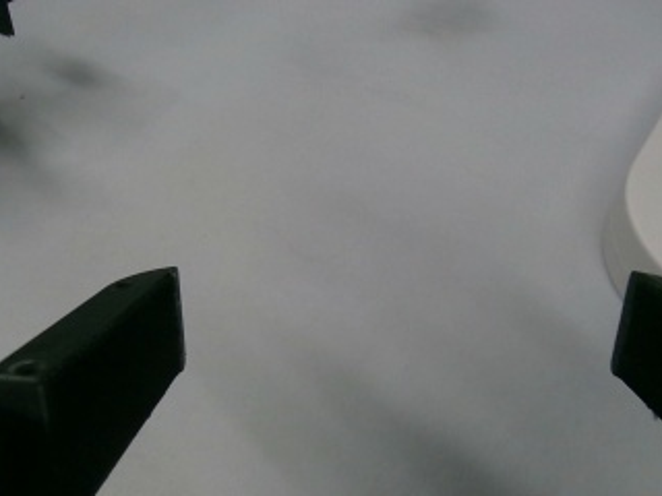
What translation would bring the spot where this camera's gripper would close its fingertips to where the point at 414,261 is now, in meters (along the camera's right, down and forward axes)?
(0.022, -0.001, 0.078)

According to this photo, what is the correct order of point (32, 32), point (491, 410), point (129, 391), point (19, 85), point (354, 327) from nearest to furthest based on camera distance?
1. point (129, 391)
2. point (491, 410)
3. point (354, 327)
4. point (19, 85)
5. point (32, 32)

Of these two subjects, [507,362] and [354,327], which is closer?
[507,362]

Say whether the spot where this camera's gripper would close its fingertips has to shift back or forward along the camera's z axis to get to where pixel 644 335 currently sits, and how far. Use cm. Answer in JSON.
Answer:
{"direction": "back", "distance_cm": 3.1}

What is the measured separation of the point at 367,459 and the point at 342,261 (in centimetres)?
8.2

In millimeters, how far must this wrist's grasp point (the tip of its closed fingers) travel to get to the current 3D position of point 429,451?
72

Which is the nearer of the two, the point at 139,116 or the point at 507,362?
the point at 507,362

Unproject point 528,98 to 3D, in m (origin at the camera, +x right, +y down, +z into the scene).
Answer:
(0.105, -0.079, 0.232)

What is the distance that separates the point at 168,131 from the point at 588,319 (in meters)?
0.252

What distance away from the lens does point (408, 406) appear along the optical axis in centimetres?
15.6

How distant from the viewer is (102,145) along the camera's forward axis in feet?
0.952

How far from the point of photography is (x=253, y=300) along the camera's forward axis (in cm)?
19.7

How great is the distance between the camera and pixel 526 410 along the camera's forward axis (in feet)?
0.481

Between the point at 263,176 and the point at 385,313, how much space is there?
10.6 centimetres

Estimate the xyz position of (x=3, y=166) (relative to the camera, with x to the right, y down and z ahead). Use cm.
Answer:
(-21.3, -5.3, 30.0)

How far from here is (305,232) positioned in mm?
212

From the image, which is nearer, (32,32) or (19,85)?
(19,85)

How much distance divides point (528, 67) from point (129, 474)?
0.894 feet

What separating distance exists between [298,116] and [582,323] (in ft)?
0.607

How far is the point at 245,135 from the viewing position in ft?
0.870

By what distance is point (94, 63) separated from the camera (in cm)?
36.0

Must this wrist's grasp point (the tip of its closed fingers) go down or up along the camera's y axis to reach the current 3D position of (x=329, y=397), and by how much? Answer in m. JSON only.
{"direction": "down", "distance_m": 0.048}

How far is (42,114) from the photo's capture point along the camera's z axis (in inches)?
12.95

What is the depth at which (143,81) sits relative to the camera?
12.87 inches

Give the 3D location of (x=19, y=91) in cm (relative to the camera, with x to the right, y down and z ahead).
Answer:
(-24.0, -12.1, 35.5)

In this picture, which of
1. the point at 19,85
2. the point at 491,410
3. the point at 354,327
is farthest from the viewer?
the point at 19,85

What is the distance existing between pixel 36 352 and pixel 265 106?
237 millimetres
